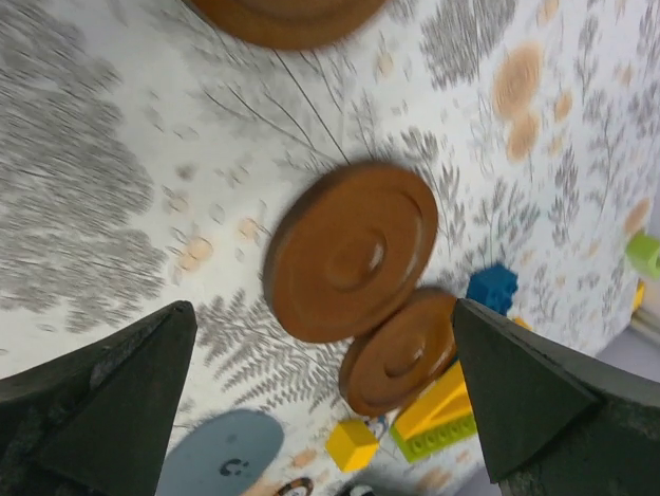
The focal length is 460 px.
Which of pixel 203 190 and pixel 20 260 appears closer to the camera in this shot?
pixel 20 260

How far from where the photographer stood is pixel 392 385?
339 millimetres

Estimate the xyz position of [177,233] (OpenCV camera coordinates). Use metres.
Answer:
(-0.064, -0.006, 0.191)

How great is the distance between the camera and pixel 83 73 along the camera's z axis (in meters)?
0.145

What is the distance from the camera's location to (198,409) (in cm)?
25.0

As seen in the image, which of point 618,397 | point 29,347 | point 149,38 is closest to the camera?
point 618,397

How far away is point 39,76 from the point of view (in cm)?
13.9

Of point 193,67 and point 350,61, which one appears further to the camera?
point 350,61

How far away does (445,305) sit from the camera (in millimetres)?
322

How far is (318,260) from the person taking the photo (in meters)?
0.233

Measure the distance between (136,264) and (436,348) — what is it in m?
0.236

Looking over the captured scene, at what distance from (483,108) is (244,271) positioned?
16.0 centimetres

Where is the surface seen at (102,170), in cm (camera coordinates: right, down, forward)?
(-8.2, -2.8, 16.3)

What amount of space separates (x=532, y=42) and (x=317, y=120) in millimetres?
141

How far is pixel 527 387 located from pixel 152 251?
15.1 centimetres

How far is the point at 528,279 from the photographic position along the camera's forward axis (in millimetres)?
399

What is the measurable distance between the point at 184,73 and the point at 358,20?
0.232ft

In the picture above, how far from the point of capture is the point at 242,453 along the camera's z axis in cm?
28.8

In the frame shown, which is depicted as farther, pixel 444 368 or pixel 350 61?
pixel 444 368

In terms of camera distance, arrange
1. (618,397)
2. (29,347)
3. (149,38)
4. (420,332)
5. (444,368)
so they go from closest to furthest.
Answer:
(618,397)
(149,38)
(29,347)
(420,332)
(444,368)

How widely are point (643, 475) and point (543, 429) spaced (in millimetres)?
28

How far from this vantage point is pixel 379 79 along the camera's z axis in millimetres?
210

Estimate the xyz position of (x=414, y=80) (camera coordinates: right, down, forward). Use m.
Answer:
(0.041, -0.081, 0.221)
